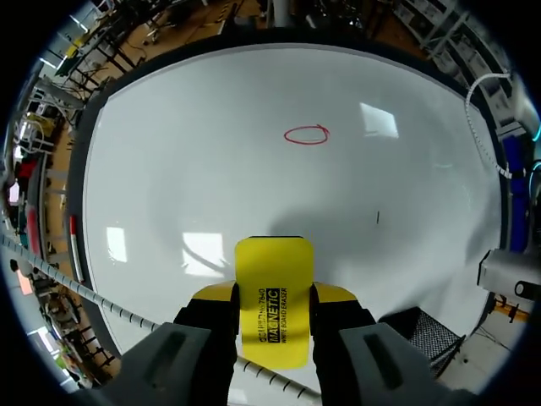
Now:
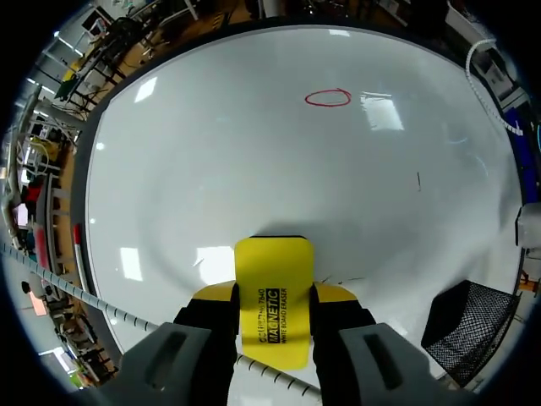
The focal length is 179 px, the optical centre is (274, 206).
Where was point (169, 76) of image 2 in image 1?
[165, 86]
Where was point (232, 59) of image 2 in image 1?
[224, 79]
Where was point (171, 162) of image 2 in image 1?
[163, 180]
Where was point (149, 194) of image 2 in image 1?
[144, 204]
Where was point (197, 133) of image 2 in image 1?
[186, 156]
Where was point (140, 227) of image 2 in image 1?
[136, 231]
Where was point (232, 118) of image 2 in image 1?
[217, 147]
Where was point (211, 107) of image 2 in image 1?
[200, 132]
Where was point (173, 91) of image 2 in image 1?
[167, 106]
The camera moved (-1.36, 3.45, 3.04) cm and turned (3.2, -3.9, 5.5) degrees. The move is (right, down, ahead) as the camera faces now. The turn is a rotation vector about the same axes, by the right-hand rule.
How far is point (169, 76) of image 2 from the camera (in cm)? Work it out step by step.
Match in image 1: (165, 86)
Lens distortion: too large to triangulate
Estimated depth ≈ 16.5 cm
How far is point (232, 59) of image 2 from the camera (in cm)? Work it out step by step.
Match in image 1: (224, 79)
Lens distortion: too large to triangulate
Estimated depth ≈ 15.3 cm
